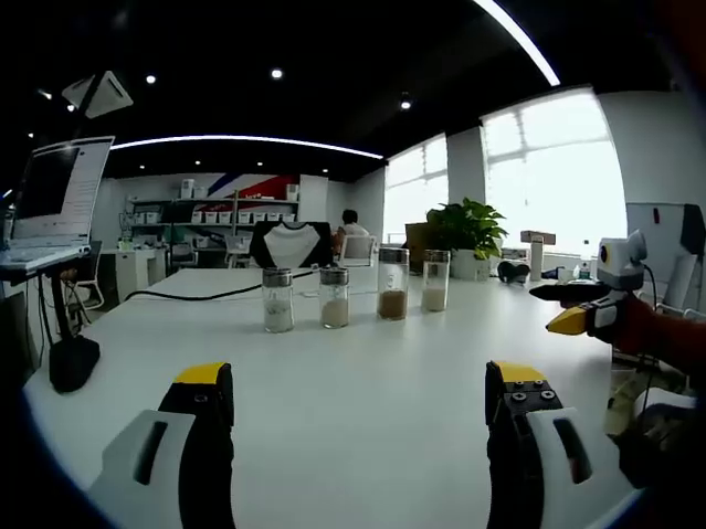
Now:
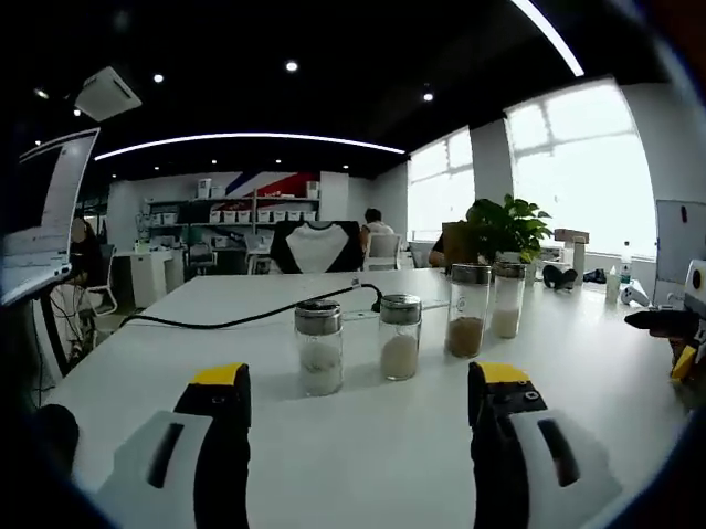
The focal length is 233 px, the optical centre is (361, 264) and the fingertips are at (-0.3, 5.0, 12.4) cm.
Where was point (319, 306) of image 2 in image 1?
[277, 270]
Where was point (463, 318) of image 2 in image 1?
[391, 291]
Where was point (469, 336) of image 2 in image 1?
[394, 303]
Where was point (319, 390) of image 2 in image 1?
[274, 328]
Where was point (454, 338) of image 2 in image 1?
[383, 304]
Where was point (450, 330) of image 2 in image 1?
[380, 299]
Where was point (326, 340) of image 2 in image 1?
[281, 293]
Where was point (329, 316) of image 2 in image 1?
[283, 274]
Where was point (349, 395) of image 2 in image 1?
[296, 334]
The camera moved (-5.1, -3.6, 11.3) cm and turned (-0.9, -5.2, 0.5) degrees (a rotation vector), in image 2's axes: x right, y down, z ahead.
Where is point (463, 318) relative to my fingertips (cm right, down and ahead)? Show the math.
In image 1: (391, 291)
Lens distortion: too large to triangulate
Depth by eye ≈ 27.0 cm
Right of the camera ≈ 13.0 cm
Down from the camera ≈ 6.9 cm
From the fingertips = (right, down, depth) - fingertips = (13.0, 6.9, 27.0) - (-0.3, 5.0, 12.4) = (13.3, 1.9, 14.6) cm
Would closing now pinch that exact spot? no
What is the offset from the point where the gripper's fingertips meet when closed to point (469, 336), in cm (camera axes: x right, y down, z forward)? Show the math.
In image 1: (394, 303)
Lens distortion: too large to triangulate
Depth by eye ≈ 26.8 cm
Right of the camera ≈ 14.0 cm
Down from the camera ≈ 9.3 cm
From the fingertips = (right, down, depth) - fingertips = (14.0, 9.3, 26.8) - (-0.3, 5.0, 12.4) = (14.3, 4.3, 14.4) cm
Would closing now pinch that exact spot? no
